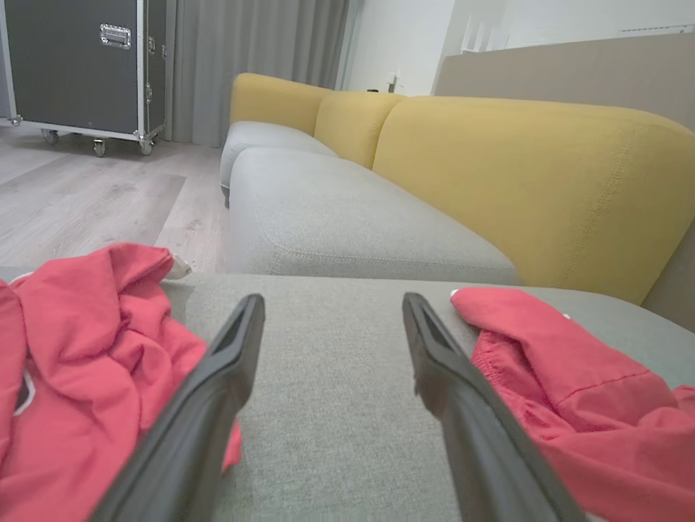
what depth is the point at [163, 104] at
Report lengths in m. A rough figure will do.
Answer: Depth: 2.7 meters.
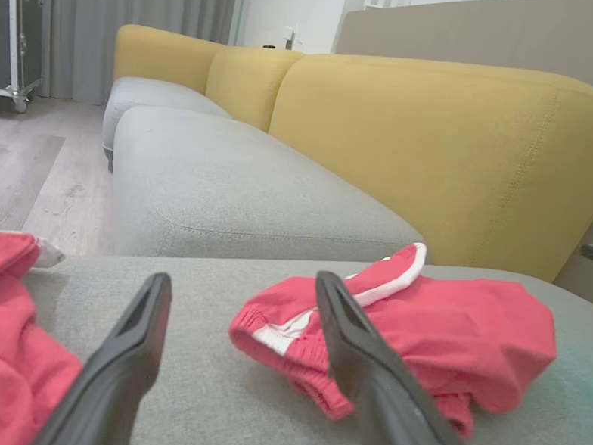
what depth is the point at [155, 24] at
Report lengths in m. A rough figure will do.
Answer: Depth: 2.9 meters.
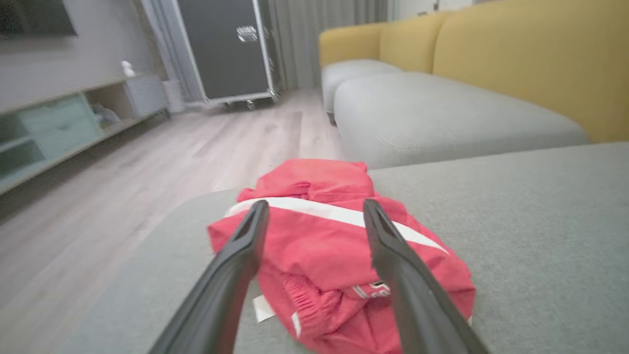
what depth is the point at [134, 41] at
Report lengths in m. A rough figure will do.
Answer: Depth: 2.4 meters.
